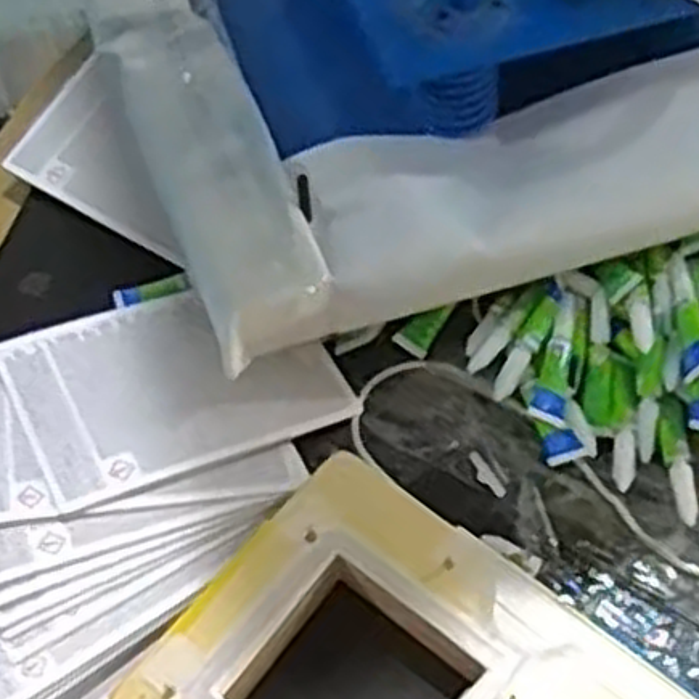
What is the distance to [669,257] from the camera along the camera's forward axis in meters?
0.620

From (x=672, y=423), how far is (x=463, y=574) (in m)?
0.149

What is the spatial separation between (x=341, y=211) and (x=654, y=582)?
0.800ft

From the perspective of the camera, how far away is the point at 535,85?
0.592 metres

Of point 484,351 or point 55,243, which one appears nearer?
point 484,351

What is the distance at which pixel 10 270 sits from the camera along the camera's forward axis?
66.1 centimetres

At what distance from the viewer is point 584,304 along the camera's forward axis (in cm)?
61.4

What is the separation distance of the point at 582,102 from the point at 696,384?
0.522 feet

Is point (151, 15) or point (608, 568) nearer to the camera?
point (608, 568)

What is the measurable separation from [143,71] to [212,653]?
1.086 feet

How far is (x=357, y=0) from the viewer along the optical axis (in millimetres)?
565

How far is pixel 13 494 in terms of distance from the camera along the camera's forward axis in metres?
0.535

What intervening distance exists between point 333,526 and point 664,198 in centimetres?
24.2

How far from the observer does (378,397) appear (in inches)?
23.90

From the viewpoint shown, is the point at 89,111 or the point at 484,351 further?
the point at 89,111

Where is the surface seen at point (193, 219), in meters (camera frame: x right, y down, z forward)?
(-0.084, -0.069, 0.598)

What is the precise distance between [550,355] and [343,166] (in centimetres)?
15.0

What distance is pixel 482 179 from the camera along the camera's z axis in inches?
22.52

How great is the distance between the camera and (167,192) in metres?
0.619

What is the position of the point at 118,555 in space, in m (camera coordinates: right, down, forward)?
(-0.113, 0.100, 0.534)

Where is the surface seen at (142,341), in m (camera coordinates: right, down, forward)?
(-0.114, -0.004, 0.608)
